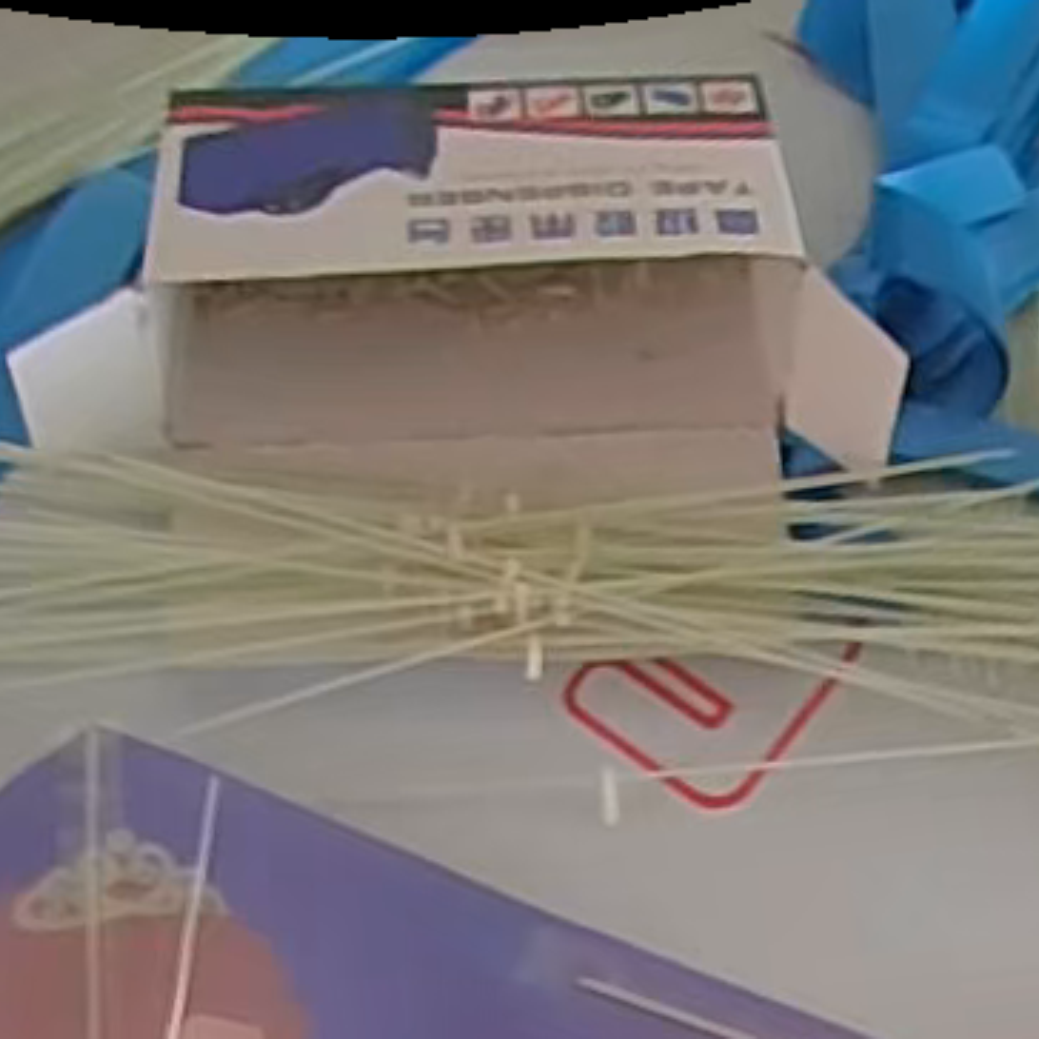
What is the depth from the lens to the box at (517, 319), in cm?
58.9
